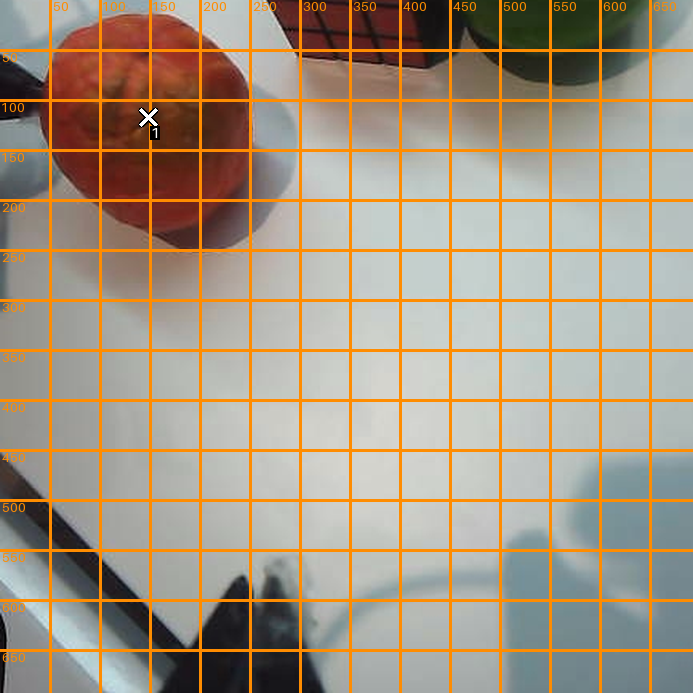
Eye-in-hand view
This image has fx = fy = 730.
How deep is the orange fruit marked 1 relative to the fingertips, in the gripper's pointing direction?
Depth-wise, along the approach, the orange fruit marked 1 lies in front of the fingers by 16.6 cm.
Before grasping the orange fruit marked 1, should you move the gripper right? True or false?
false
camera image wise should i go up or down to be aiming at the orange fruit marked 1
To aim directly at the orange fruit marked 1, the end effector must shift, in its own camera frame, up.
